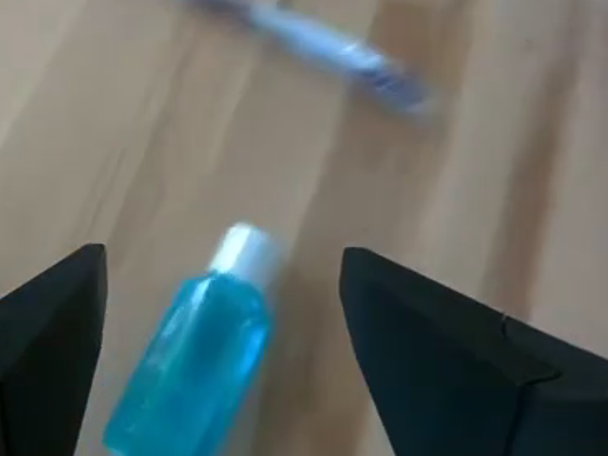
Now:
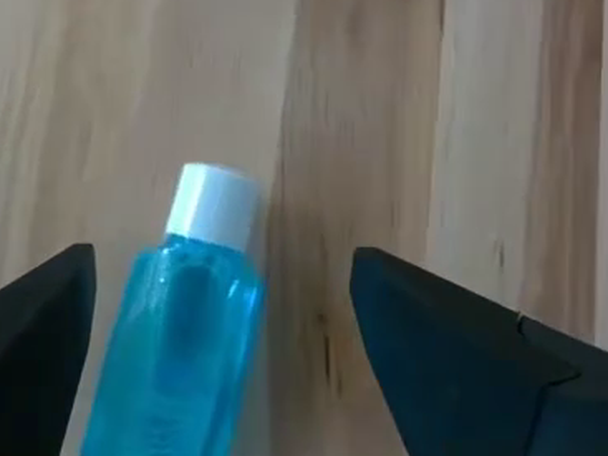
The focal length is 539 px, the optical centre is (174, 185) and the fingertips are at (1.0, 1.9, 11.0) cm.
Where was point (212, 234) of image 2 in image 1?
[240, 274]
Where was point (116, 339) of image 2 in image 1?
[153, 347]
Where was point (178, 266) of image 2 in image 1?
[209, 294]
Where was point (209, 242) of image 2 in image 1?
[236, 279]
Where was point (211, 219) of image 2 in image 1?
[241, 264]
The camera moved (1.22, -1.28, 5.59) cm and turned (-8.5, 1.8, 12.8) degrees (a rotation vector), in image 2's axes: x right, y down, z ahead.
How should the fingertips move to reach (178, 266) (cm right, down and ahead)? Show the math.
Same point in image 1: (209, 294)
Lens distortion: small
Without the rotation = (209, 294) rotated by (8.5, -1.8, -12.8) degrees = (206, 205)
Parallax in y = 205 - 266 = -61 px
Pixels from centre = 205 - 185 = 20 px
Depth = (focal length * move down - pixels from centre * move ahead) / parallax = (539 * (-1.28) - 20 * 5.59) / (-61) = (-689.92 - 111.8) / (-61) = -801.72 / (-61) = 13.1 cm
Right of the camera = (x - centre x) * depth / focal length = (178 - 174) * 13.1 / 539 = 0.1 cm
Down from the camera = (y - centre y) * depth / focal length = (266 - 185) * 13.1 / 539 = 2.0 cm
Offset = (right, down, depth) - fingertips = (0.1, 2.0, 13.1) - (1.0, 1.9, 11.0) = (-0.9, 0.1, 2.1) cm
Between the fingers? no
